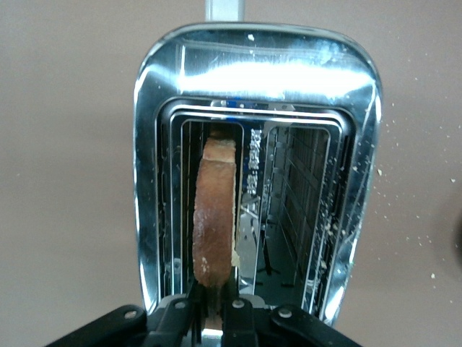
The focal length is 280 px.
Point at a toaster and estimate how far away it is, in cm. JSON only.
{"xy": [294, 92], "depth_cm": 15.5}
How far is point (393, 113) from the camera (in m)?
0.336
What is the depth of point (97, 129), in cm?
34.8
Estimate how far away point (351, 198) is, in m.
0.175
